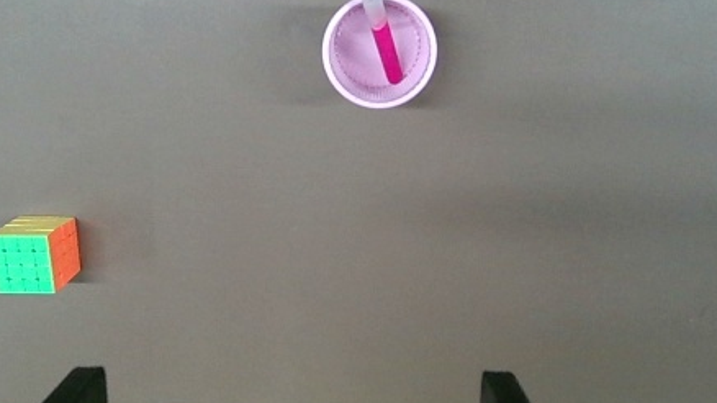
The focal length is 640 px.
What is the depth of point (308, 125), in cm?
61.0
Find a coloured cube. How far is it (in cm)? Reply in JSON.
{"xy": [36, 259], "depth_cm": 59.5}
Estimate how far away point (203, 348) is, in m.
0.67
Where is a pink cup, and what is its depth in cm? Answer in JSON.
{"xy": [352, 63], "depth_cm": 59.1}
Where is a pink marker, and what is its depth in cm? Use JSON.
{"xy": [374, 7], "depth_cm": 48.5}
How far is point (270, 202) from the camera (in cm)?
63.1
